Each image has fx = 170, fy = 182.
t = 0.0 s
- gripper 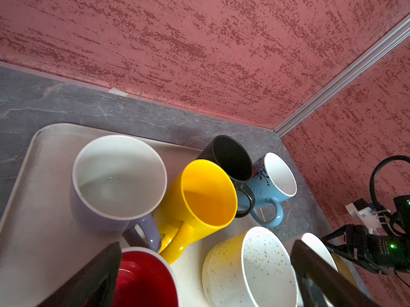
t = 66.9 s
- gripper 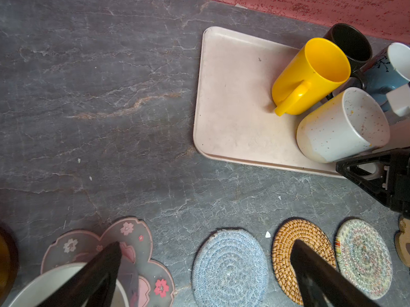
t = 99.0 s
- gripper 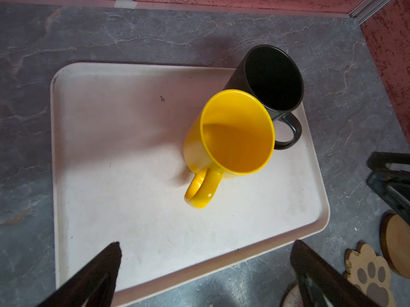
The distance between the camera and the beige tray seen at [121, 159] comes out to 222 millimetres.
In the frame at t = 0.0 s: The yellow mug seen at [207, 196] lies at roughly 254 millimetres from the camera.
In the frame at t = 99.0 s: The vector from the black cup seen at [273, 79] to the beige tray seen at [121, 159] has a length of 223 millimetres.
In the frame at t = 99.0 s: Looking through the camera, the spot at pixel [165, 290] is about 199 millimetres away.
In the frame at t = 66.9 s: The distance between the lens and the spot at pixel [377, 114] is 267 millimetres.
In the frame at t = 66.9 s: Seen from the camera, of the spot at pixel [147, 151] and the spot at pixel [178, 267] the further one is the spot at pixel [147, 151].
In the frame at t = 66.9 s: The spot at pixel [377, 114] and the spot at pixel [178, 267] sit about 362 millimetres from each other.
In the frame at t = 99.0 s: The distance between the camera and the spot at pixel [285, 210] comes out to 280 millimetres.
